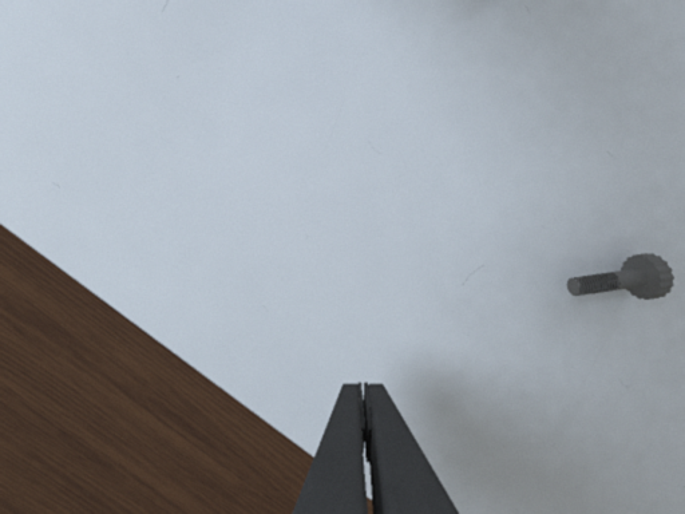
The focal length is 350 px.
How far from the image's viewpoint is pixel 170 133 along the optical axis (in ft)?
0.56

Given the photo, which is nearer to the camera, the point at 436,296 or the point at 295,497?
the point at 436,296

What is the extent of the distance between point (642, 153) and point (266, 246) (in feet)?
0.68

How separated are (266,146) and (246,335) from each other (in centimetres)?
9.9

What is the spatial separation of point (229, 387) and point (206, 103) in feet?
0.49

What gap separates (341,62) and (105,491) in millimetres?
1505

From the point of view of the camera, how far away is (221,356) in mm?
189

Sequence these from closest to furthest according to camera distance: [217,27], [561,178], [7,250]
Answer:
1. [217,27]
2. [561,178]
3. [7,250]

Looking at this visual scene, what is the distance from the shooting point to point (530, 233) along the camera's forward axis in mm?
189

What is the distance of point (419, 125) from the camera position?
177 millimetres

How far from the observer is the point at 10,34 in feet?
0.52

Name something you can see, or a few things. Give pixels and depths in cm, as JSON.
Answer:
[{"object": "bolt", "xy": [638, 276], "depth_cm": 17.9}]

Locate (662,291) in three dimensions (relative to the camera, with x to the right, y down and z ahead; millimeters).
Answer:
(161, 17, 174)

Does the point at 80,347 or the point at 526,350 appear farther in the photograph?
the point at 80,347

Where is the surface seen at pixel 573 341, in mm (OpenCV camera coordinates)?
(133, 49, 200)

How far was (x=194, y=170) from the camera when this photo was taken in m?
0.17

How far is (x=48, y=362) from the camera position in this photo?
3.470 ft

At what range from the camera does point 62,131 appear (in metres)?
0.17
